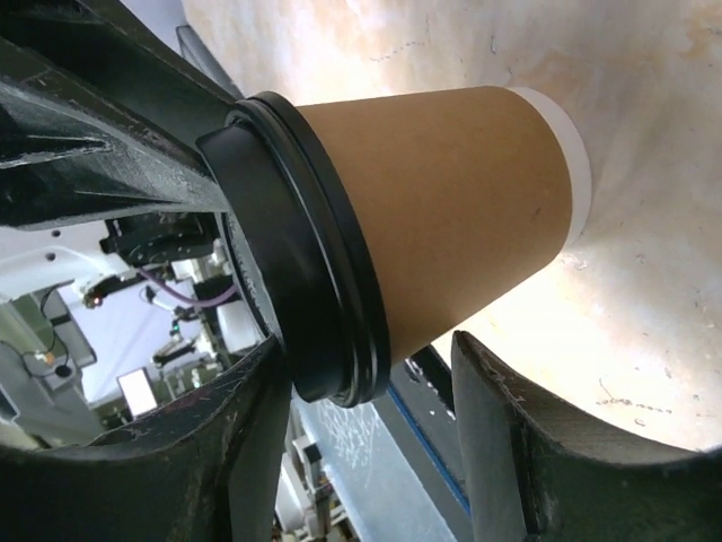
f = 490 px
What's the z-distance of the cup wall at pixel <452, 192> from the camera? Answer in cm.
11.6 centimetres.
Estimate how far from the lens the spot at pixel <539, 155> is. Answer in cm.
13.3 centimetres.
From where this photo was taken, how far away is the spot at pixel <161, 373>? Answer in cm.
339.0 centimetres.
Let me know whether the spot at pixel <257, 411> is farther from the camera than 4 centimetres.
Yes.
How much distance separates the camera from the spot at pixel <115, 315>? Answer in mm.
3735 millimetres.
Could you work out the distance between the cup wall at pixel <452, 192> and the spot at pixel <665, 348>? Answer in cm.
8.6 centimetres.
